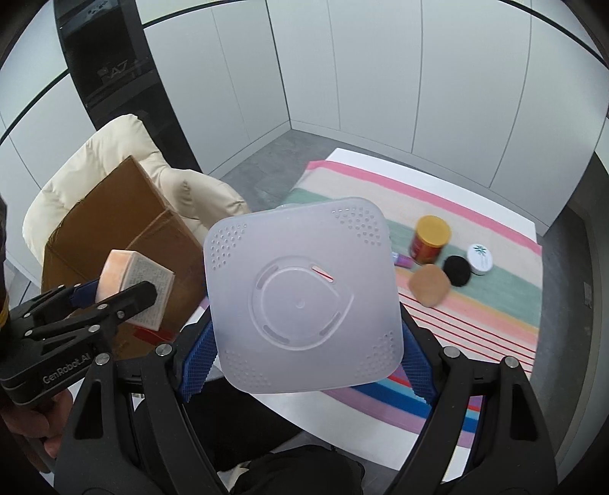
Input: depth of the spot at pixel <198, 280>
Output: 14.1 inches.
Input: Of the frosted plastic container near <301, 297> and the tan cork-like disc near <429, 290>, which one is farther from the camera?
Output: The tan cork-like disc lies farther out.
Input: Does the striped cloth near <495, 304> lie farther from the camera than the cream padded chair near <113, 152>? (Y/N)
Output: N
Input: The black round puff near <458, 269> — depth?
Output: Around 12.7 inches.
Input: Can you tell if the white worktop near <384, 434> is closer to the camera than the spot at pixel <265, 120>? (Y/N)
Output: Y
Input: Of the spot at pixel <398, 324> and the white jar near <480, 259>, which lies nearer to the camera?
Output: The spot at pixel <398, 324> is closer to the camera.
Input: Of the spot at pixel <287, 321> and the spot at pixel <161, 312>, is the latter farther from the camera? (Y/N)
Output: Y
